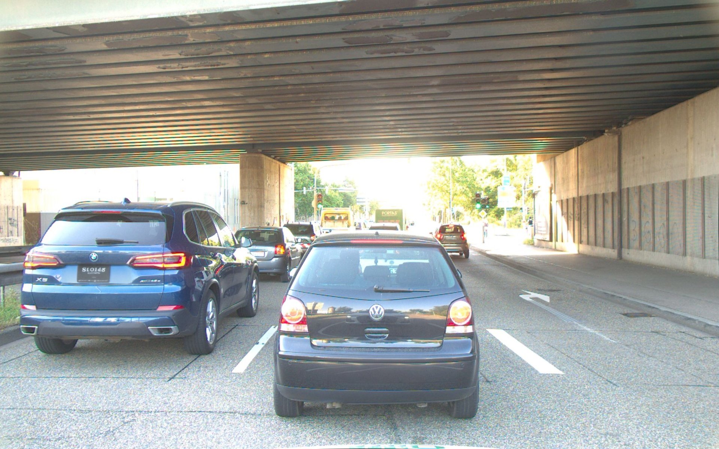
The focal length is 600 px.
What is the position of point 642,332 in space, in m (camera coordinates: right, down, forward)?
(4.12, 1.58, 8.98)

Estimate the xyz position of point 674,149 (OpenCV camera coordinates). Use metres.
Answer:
(8.88, -1.95, 17.39)

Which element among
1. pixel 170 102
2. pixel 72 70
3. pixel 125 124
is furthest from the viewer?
pixel 125 124

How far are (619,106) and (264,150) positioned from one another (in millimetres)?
17961

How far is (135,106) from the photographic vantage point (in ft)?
61.9

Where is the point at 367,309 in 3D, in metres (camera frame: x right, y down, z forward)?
(0.01, 0.61, 4.37)

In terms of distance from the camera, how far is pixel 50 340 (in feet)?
21.7

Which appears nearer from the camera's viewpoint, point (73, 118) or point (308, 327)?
point (308, 327)

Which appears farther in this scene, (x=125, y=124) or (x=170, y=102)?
(x=125, y=124)

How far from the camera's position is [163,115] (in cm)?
2093

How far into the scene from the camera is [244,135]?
85.0 ft

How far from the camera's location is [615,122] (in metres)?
23.4

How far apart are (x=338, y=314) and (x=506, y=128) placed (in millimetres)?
21543

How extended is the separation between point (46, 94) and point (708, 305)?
56.0ft

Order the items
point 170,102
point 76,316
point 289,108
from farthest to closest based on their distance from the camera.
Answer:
1. point 289,108
2. point 170,102
3. point 76,316

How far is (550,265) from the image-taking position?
2017 centimetres

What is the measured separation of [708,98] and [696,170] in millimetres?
1826

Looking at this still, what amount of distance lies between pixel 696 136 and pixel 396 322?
48.6 feet

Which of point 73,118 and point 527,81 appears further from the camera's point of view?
point 73,118

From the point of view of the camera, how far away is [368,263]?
457cm

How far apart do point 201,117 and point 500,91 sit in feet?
33.4

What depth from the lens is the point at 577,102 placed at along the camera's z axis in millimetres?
19128

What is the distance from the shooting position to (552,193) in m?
31.9
